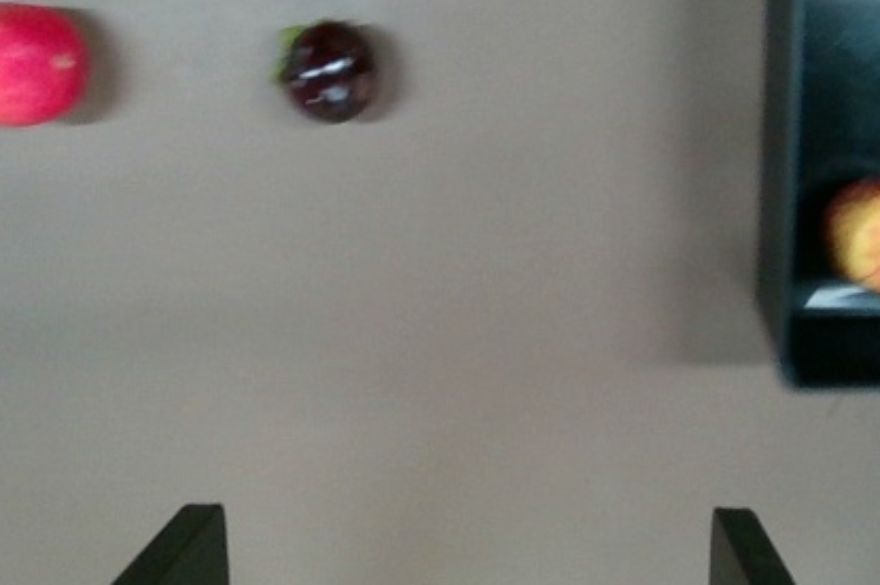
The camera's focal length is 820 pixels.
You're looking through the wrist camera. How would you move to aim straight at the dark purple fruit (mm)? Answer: left by 104 mm, up by 132 mm
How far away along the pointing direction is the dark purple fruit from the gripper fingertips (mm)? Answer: ~332 mm
